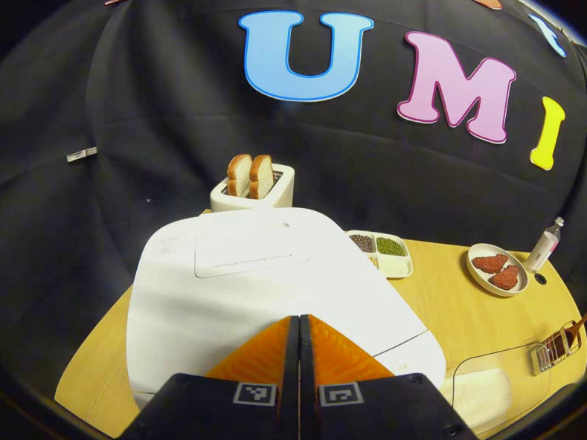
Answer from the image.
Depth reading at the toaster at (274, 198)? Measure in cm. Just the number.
43.1

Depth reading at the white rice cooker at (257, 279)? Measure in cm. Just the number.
20.6

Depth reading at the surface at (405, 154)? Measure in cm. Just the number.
52.8

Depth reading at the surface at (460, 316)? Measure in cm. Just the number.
33.9

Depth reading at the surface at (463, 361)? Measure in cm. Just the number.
24.6

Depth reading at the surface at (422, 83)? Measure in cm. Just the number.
42.1

